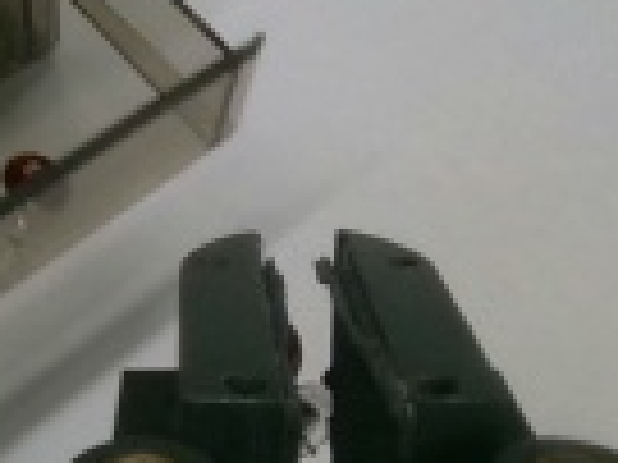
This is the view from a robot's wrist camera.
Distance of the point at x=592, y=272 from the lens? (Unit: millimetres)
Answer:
238 mm
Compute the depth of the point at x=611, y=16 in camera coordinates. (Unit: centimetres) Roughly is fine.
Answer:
28 cm
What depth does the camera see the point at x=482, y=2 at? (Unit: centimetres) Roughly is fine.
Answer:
28 cm
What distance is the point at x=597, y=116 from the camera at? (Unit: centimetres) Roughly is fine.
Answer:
26 cm
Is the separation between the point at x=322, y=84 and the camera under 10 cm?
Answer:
no
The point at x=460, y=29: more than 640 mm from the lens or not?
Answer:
no
